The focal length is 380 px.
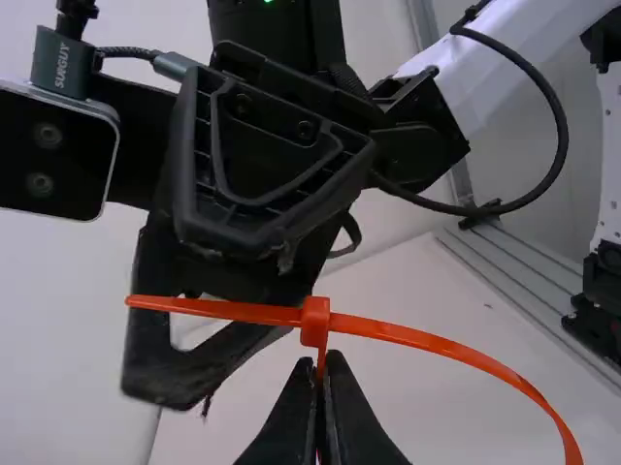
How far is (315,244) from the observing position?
14.5 centimetres

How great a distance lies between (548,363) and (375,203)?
1.672 ft

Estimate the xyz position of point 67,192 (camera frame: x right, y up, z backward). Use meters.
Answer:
(-0.095, 0.017, -0.142)

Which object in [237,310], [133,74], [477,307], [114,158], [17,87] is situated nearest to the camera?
[237,310]

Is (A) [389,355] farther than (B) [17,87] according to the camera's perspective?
Yes

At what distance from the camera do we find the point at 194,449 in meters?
0.627

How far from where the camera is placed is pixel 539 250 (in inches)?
27.45

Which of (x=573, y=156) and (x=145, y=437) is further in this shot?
(x=573, y=156)

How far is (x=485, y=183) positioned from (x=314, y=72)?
868 millimetres

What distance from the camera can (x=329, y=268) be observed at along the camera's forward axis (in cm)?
97.6

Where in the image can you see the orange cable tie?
(315, 318)

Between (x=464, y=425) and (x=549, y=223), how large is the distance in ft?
2.583

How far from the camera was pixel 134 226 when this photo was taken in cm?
84.1

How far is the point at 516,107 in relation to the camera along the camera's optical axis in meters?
0.903

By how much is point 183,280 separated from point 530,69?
242mm

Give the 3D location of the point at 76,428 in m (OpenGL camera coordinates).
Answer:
(-0.358, -0.284, -0.552)

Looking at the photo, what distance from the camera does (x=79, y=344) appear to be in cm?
63.7

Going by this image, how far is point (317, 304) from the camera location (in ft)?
0.296
